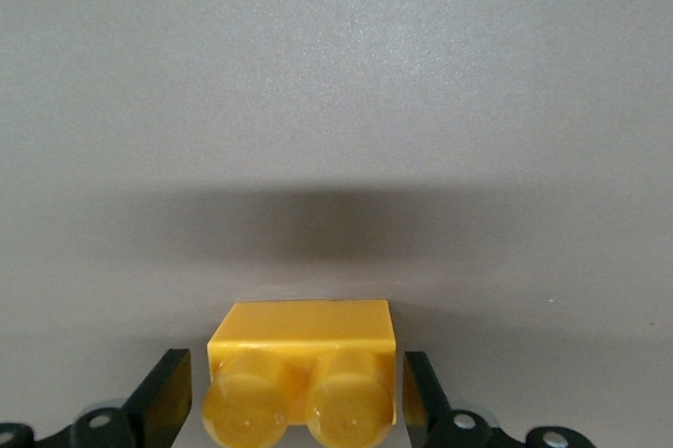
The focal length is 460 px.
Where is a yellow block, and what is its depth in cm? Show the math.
Pixel: (311, 362)
Edges: (211, 376), (394, 376)
Apparent span = 394 - 211 = 183 px
Physical span ~ 5.9 cm
Distance from the camera = focal length * physical span / apparent span = 460 * 5.9 / 183 = 14.8 cm
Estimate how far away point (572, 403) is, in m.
0.18
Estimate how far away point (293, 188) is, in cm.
17.7
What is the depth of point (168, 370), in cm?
13.7
